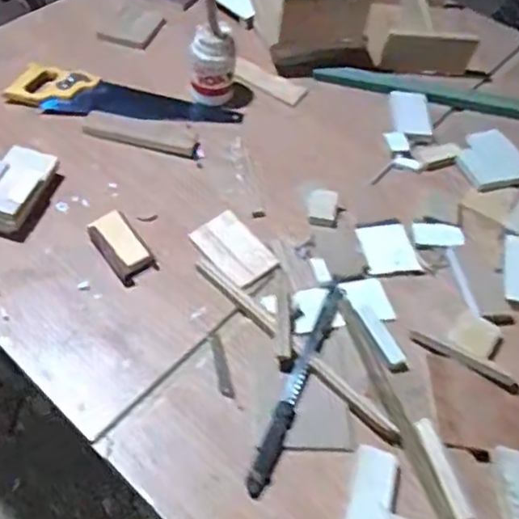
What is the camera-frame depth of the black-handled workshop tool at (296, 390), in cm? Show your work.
Opposite edges: (338, 285), (250, 497)
Actual size parallel to the image plane: about 28.7 cm
Size in pixels = sqrt((338 - 250)^2 + (497 - 285)^2) = 230 px
Focal length: about 620 px
Depth = focal length * actual size / size in pixels = 620 * 28.7 / 230 = 77.4 cm
